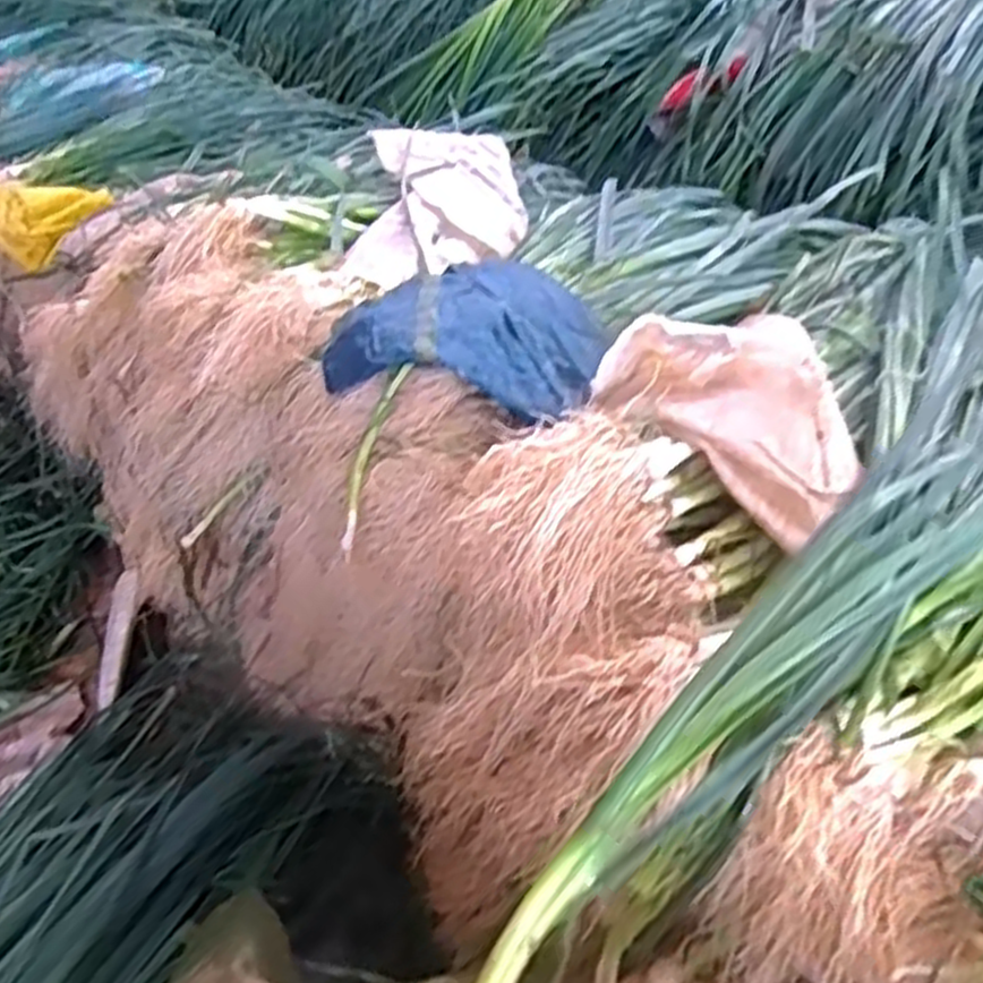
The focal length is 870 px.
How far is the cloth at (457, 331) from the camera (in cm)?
78.7
